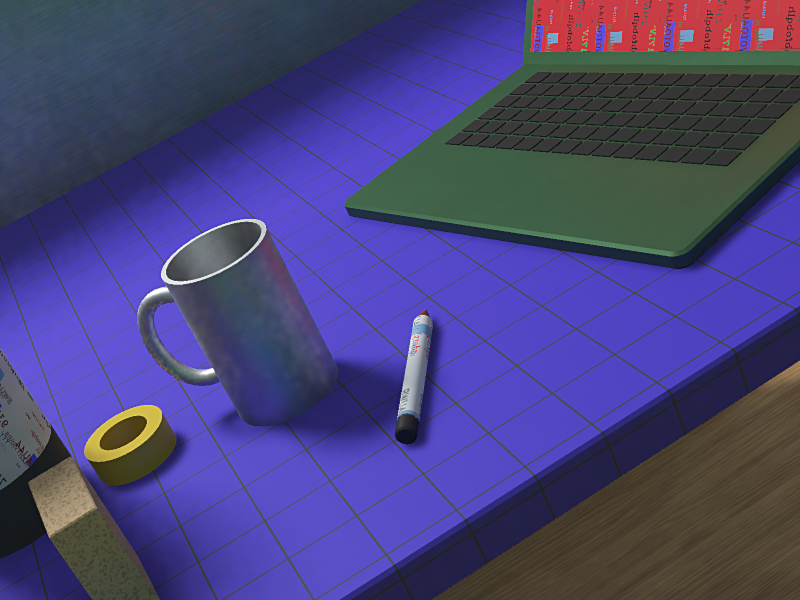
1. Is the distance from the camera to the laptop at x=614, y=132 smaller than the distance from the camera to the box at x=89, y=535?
No
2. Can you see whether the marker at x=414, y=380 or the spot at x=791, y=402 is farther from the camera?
The spot at x=791, y=402, by depth.
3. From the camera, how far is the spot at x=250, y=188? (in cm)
About 108.7 cm from the camera.
